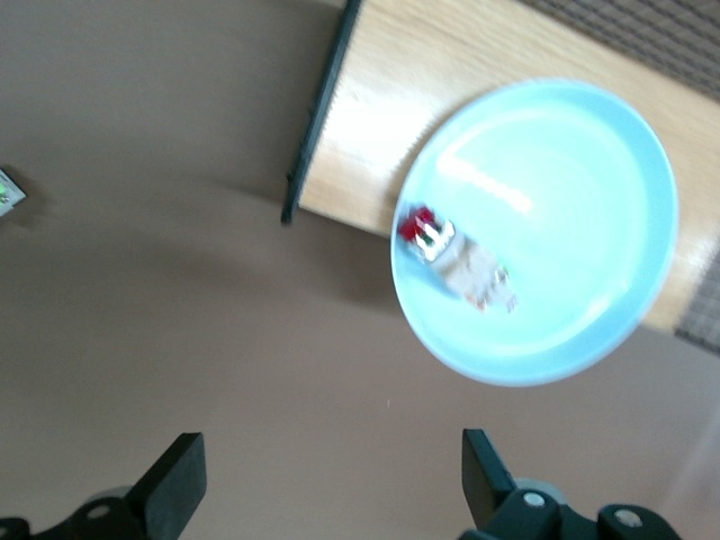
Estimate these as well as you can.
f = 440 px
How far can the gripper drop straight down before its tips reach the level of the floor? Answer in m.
0.280 metres.

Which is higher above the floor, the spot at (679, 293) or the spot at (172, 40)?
The spot at (679, 293).

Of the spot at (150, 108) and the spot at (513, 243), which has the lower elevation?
The spot at (150, 108).

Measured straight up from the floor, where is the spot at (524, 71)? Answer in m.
0.160 metres.

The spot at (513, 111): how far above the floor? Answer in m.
0.169 metres.

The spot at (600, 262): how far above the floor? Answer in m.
0.167 metres.

